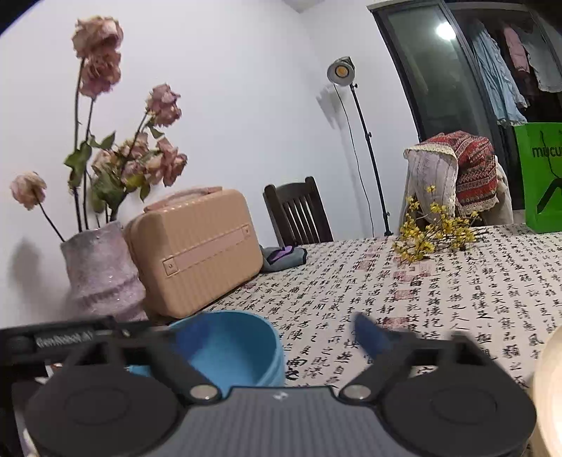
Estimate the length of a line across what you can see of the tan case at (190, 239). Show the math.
Actual size ≈ 26.4 cm
Opposite edges: (177, 193), (210, 303)
Size in pixels = √((210 − 177)² + (303 − 193)²) = 115 px
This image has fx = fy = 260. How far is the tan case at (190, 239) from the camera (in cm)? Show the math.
Distance from the camera = focal length × actual size ÷ size in pixels = 260 × 26.4 ÷ 115 = 59.7 cm
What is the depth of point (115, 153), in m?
0.401
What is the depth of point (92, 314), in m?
0.346
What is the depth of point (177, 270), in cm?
51.5
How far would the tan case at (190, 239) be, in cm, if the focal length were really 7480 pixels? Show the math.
Distance from the camera = focal length × actual size ÷ size in pixels = 7480 × 26.4 ÷ 115 = 1717.1 cm
